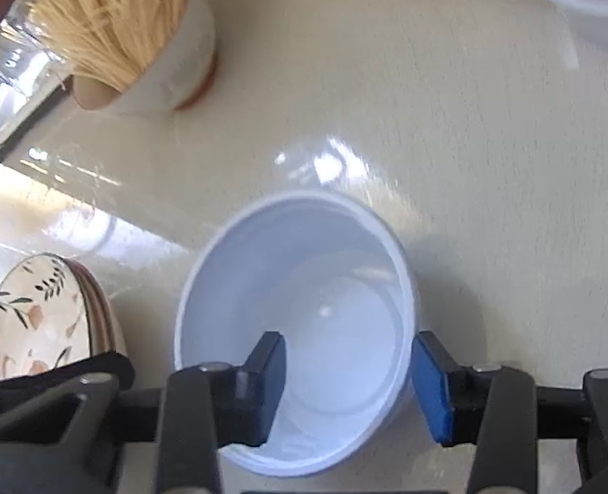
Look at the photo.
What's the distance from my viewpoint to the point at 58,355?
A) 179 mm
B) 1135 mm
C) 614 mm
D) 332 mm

D

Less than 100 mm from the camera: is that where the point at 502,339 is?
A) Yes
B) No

B

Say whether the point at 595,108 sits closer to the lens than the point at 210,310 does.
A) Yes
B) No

A

